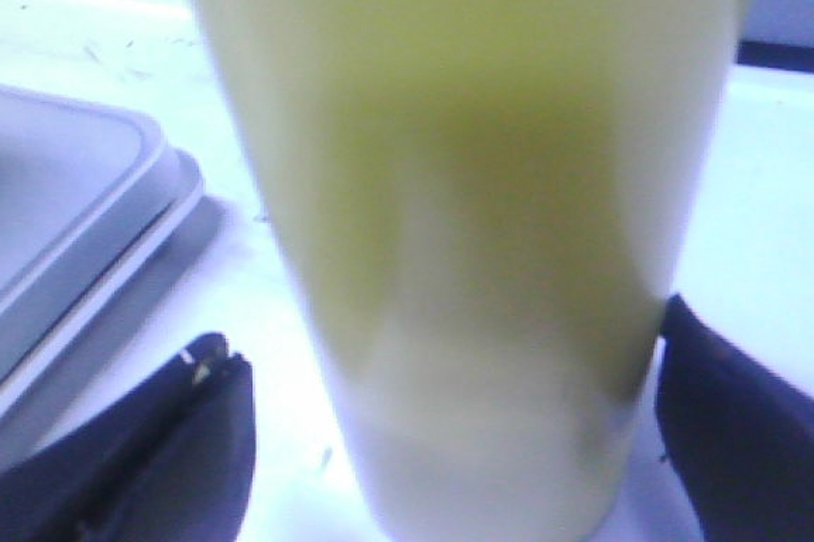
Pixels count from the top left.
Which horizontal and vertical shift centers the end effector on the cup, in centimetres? right 0.1 and up 5.9
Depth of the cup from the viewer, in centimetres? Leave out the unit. 6.3
